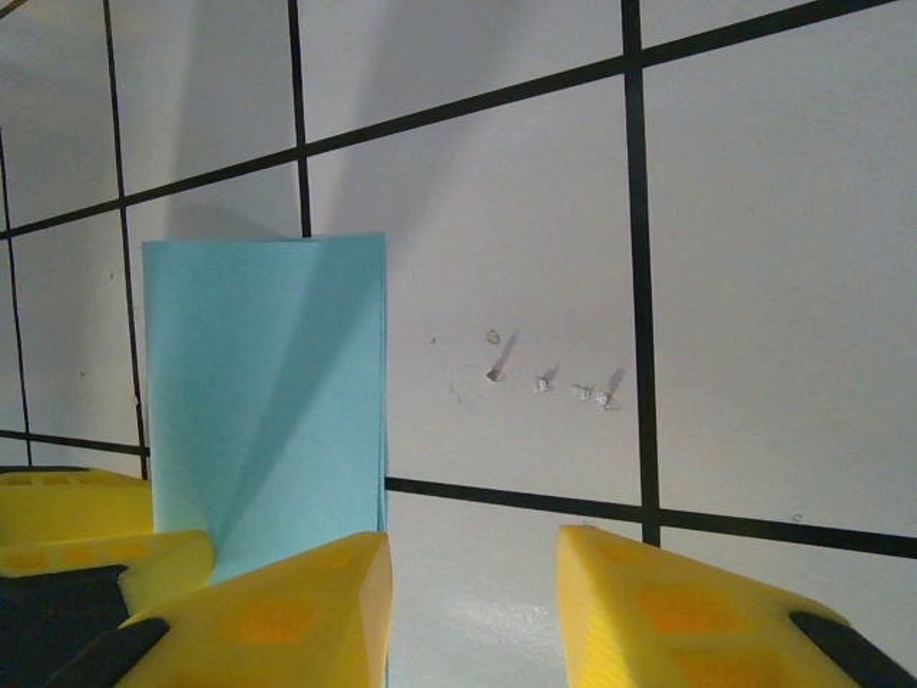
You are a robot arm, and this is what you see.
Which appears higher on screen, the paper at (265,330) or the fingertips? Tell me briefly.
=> In the picture, the paper at (265,330) appears higher than the fingertips.
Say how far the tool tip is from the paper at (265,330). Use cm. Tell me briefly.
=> Straight-line range from the fingertips to the paper: 12.1 centimeters.
